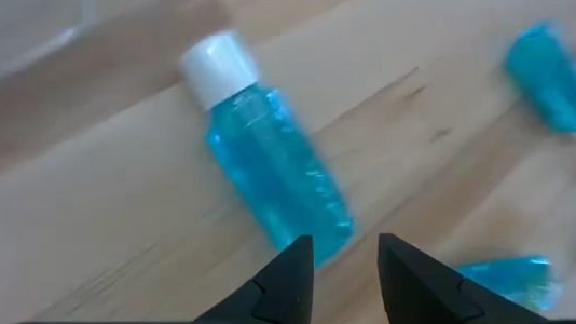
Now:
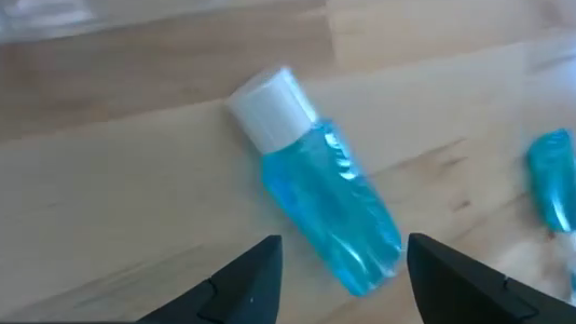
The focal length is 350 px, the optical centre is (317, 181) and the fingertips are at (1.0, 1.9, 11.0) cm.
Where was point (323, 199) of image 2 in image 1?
[264, 170]
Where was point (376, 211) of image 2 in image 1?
[318, 174]
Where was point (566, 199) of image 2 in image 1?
[571, 95]
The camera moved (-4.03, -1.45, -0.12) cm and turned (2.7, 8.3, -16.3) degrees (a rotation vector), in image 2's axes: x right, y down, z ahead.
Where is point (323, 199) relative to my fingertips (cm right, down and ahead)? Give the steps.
Same point in image 1: (264, 170)
Lens distortion: small
Corrected for the turn = (264, 170) rotated by (-2.7, -8.3, 16.3) degrees = (214, 164)
Parallax in x = 214 - 323 = -109 px
Pixels from centre = 214 - 317 = -103 px
Depth = (focal length * move right - pixels from centre * move ahead) / parallax = (350 * (-4.03) - (-103) * (-0.12)) / (-109) = (-1410.5 - 12.36) / (-109) = -1422.86 / (-109) = 13.1 cm
Right of the camera = (x - centre x) * depth / focal length = (323 - 317) * 13.1 / 350 = 0.2 cm
Down from the camera = (y - centre y) * depth / focal length = (199 - 181) * 13.1 / 350 = 0.7 cm
Offset = (right, down, depth) - fingertips = (0.2, 0.7, 13.1) - (1.0, 1.9, 11.0) = (-0.8, -1.2, 2.1) cm
Between the fingers? no
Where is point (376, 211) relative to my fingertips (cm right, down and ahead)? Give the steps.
Same point in image 1: (318, 174)
Lens distortion: small
Corrected for the turn = (318, 174) rotated by (-2.7, -8.3, 16.3) degrees = (267, 184)
Parallax in x = 267 - 376 = -109 px
Pixels from centre = 267 - 317 = -50 px
Depth = (focal length * move right - pixels from centre * move ahead) / parallax = (350 * (-4.03) - (-50) * (-0.12)) / (-109) = (-1410.5 - 6) / (-109) = -1416.5 / (-109) = 13.0 cm
Right of the camera = (x - centre x) * depth / focal length = (376 - 317) * 13.0 / 350 = 2.2 cm
Down from the camera = (y - centre y) * depth / focal length = (211 - 181) * 13.0 / 350 = 1.1 cm
Offset = (right, down, depth) - fingertips = (2.2, 1.1, 13.0) - (1.0, 1.9, 11.0) = (1.2, -0.8, 2.0) cm
Between the fingers? no
